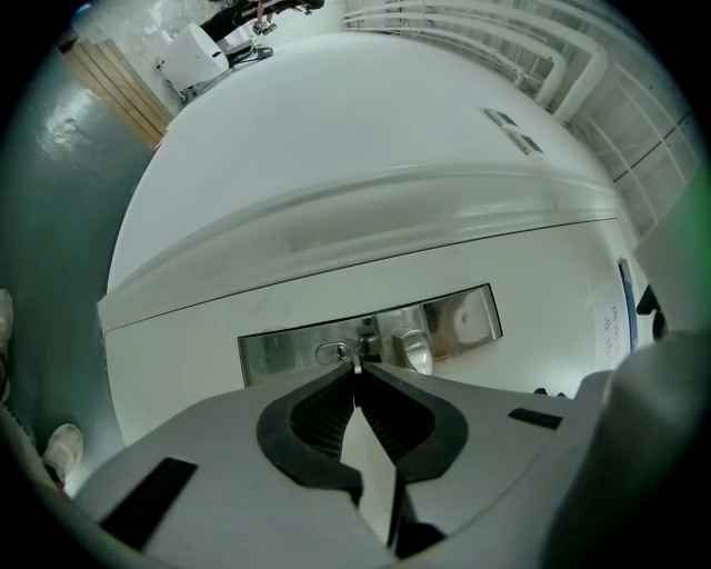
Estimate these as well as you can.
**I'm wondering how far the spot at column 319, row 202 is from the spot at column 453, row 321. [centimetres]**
Looks like 20.7 cm.

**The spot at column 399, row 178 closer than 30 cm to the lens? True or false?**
true

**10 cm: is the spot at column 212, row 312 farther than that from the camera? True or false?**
true

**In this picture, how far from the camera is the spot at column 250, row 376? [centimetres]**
Somewhere near 17.2 cm.

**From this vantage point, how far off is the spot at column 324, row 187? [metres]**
0.189 m from the camera.

